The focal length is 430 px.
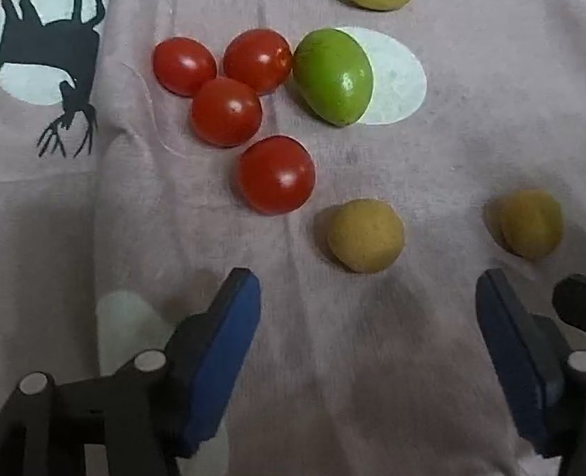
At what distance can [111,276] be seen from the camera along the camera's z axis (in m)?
0.12

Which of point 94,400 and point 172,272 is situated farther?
point 172,272

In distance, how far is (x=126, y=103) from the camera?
139 mm

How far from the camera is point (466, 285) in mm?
154

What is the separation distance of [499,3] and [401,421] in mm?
260

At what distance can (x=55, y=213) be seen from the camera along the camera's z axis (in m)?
0.15

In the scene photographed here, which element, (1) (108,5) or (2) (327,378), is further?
(1) (108,5)

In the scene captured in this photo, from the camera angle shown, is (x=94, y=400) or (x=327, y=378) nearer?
(x=94, y=400)

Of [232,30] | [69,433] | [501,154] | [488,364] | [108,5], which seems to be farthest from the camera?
[232,30]

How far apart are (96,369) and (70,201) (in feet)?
0.23

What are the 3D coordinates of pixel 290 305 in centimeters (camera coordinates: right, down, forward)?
(-0.1, 2.3, 14.7)

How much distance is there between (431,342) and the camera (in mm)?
142

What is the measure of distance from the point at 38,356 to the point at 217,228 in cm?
8.4

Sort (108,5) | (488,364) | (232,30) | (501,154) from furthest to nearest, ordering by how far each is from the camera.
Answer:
1. (232,30)
2. (501,154)
3. (108,5)
4. (488,364)

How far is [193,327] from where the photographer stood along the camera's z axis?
0.10 meters

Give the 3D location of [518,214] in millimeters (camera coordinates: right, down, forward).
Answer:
(88, -7, 152)

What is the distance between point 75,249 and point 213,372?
0.09m

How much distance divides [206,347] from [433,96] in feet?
0.55

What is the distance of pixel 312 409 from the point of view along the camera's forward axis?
12.7 cm

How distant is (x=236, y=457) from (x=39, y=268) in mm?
97

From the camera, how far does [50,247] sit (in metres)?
0.15

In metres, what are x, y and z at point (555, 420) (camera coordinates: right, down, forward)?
(0.045, 0.035, 0.062)

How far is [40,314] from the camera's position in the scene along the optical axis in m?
0.14
